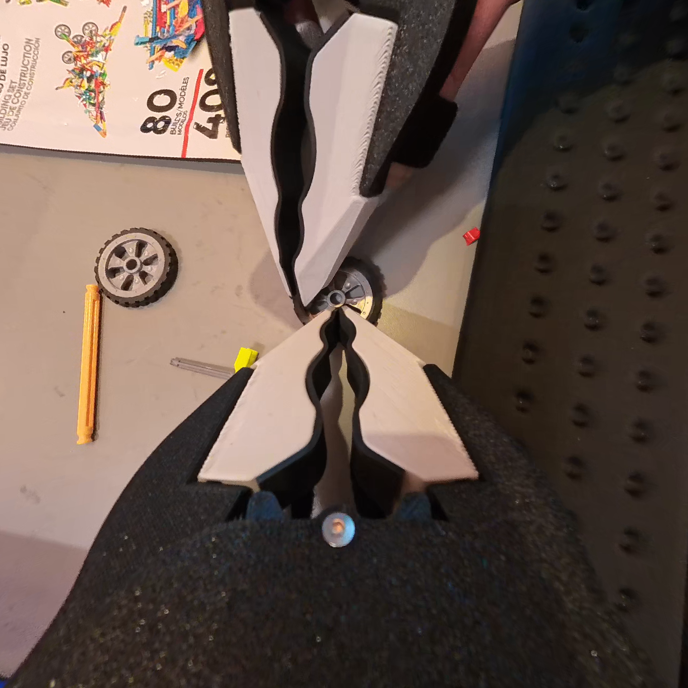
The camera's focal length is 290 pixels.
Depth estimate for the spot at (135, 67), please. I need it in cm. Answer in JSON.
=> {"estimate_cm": 18.6}
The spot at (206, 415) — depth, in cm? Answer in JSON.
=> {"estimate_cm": 7.8}
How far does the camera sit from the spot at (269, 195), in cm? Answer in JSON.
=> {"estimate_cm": 11.9}
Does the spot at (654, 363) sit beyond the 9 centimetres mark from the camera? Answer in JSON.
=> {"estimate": true}
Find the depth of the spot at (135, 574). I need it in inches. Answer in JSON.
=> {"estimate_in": 1.9}
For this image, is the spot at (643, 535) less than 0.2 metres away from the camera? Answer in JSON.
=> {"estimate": true}
